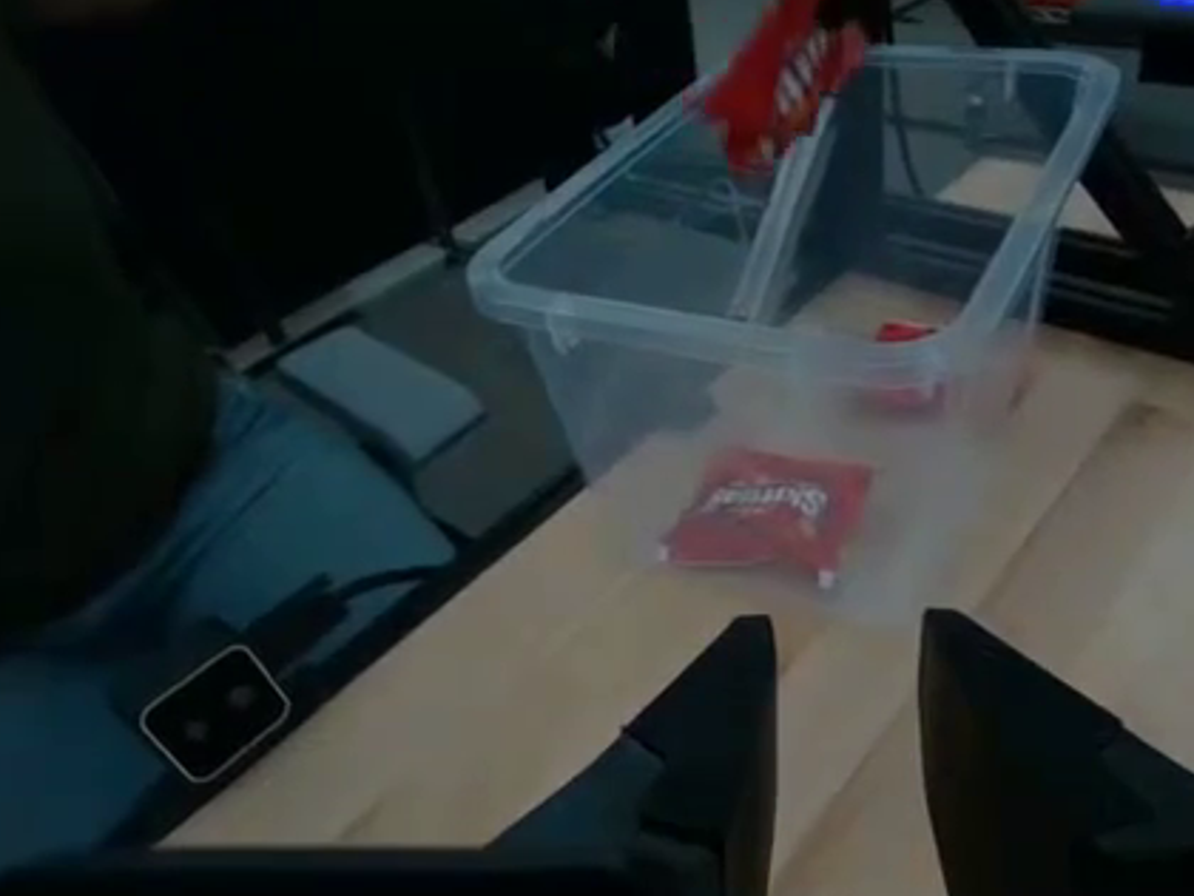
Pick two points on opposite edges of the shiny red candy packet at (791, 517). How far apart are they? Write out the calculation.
Physical span ≈ 6.8 cm
Endpoints: (691, 502), (857, 528)
Apparent span = sqrt((857 - 691)^2 + (528 - 502)^2) = 168 px
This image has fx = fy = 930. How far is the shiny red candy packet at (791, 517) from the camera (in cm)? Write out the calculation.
Depth = focal length * physical span / apparent span = 930 * 6.8 / 168 = 37.6 cm
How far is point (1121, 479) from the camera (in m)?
0.423
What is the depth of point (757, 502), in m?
0.363
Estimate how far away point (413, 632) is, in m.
0.409
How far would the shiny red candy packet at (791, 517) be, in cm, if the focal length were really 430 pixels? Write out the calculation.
Depth = focal length * physical span / apparent span = 430 * 6.8 / 168 = 17.4 cm
